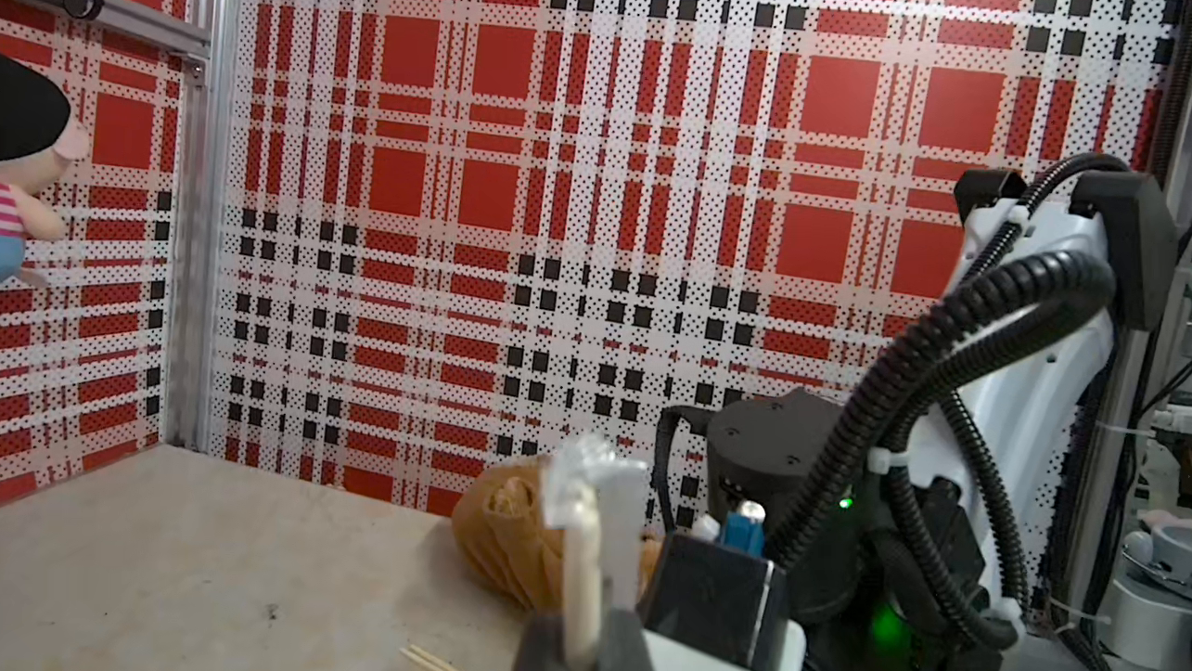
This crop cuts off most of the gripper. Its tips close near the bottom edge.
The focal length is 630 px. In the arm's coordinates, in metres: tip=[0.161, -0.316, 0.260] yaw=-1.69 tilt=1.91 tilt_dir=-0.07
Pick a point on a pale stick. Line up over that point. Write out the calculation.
Pale stick: pixel (583, 580)
Where the gripper would land: (577, 647)
Error right in the image ≈ -0.001 m
Error up in the image ≈ -0.011 m (measured in the arm's xy plane; from this camera angle, the point appears above the landing spot)
Image right, in the arm's axes = (cos(yaw), sin(yaw)) = (cos(-1.69), sin(-1.69)) = (-0.119, -0.993)
Image up, in the arm's axes = (-sin(yaw), cos(yaw)) = (0.993, -0.119)
Move = error right × image right + error up × image up = -0.001 × (-0.119, -0.993) + (-0.011) × (0.993, -0.119) = (-0.011, 0.002) m
Target = tip + move = (0.161, -0.316) + (-0.011, 0.002) = (0.150, -0.314) m
Distance to move = √((-0.011)² + 0.002²) = 0.011 m
Lined up to begin with (within 0.02 m)? 0.011 < 0.02, so yes
